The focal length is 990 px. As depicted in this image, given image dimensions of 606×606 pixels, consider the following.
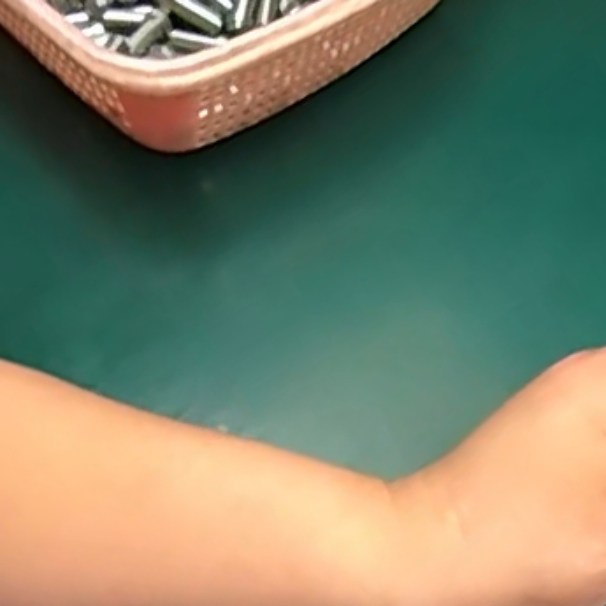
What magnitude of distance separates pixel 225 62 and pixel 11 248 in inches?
4.72

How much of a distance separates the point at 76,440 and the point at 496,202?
0.640 feet

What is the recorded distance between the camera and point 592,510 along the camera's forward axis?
0.790ft

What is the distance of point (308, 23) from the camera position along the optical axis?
1.107 feet

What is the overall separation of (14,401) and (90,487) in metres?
0.036

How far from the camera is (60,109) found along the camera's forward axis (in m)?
0.414

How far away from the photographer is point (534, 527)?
0.243 meters

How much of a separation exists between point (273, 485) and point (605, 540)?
0.083 metres

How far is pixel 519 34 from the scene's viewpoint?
42.8 centimetres

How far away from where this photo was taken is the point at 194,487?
262 millimetres

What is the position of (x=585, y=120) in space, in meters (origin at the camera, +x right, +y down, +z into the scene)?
(0.116, -0.076, 0.410)

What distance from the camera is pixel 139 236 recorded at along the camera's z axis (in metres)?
0.385

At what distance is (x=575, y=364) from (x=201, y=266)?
0.163 meters

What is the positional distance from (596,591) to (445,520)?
39mm

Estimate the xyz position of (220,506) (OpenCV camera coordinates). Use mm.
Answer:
(-22, 53, 258)

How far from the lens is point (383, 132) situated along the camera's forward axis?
398 millimetres

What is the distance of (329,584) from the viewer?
251 millimetres

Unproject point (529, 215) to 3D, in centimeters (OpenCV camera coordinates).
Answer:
(8.8, -3.4, 38.7)
